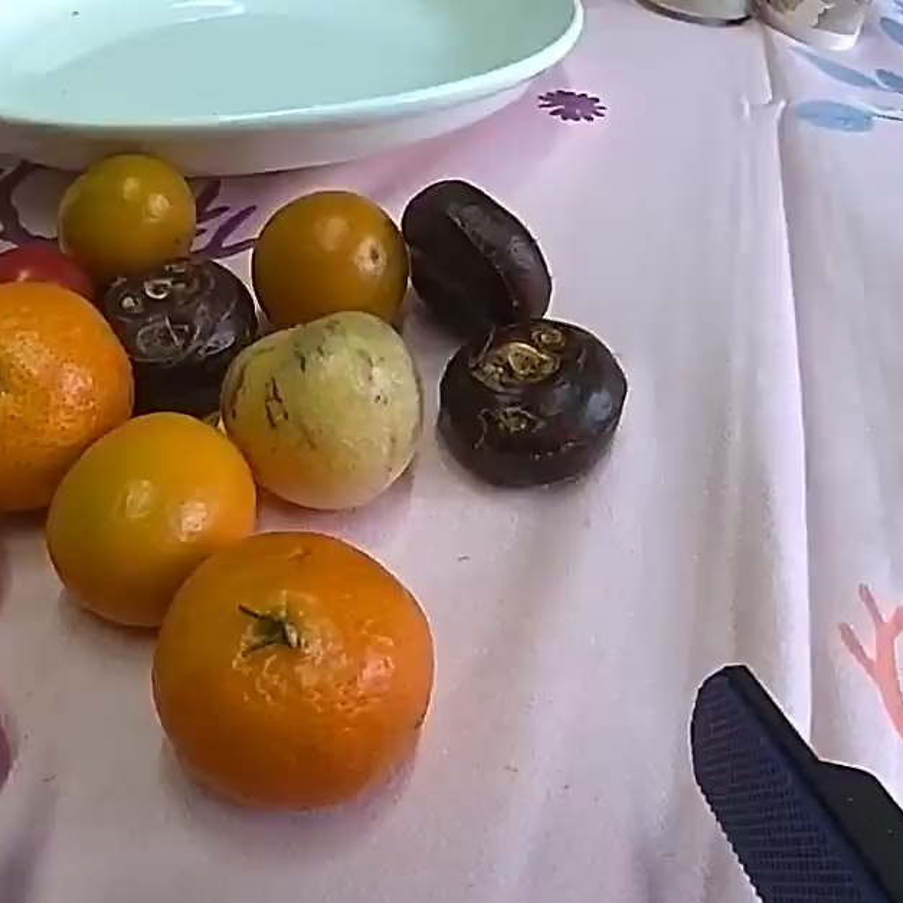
the orange width, estimated: 1.7 inches.
farther item, the tablecloth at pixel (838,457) vs the orange: The tablecloth.
d(the orange at pixel (293,668), the tablecloth): 5.7 inches.
